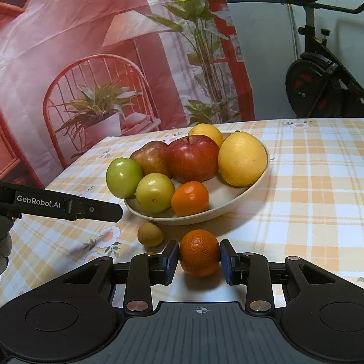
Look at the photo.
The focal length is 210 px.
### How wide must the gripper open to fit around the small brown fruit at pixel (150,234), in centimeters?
2.7 centimeters.

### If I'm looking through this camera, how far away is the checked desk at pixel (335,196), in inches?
7.6 inches.

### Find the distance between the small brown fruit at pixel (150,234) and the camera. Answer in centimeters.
20.0 centimeters.

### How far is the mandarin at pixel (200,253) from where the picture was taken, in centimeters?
13.4 centimeters.

